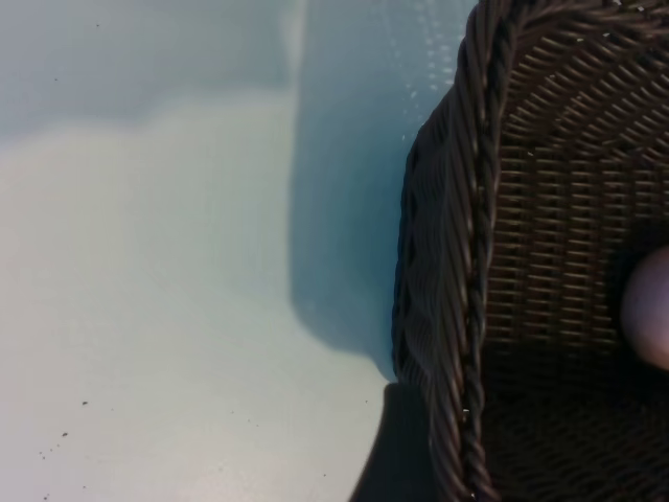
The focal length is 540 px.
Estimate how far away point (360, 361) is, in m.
0.278
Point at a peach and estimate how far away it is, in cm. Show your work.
Position in the image: (650, 309)
Edge pixels: (644, 258), (644, 360)
Size in the image = 360 - 258 = 102 px
True size ≈ 5.6 cm
Distance = focal length * true size / size in the image = 540 * 5.6 / 102 = 29.6 cm
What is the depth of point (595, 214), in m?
0.304
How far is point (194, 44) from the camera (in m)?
0.248
